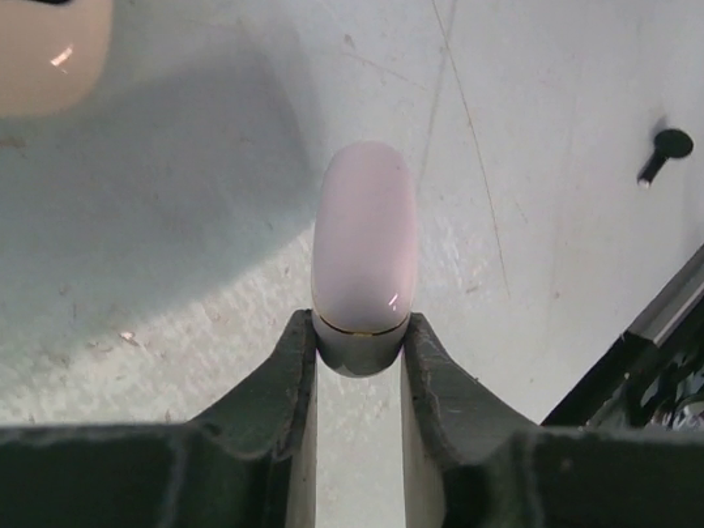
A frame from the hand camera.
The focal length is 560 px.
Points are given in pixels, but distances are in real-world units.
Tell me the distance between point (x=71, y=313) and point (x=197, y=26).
around 75 millimeters
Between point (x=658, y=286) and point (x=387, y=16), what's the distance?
around 257 millimeters
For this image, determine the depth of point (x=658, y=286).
around 330 millimeters
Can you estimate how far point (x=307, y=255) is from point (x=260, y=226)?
around 19 millimeters
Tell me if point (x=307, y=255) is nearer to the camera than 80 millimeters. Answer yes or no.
no
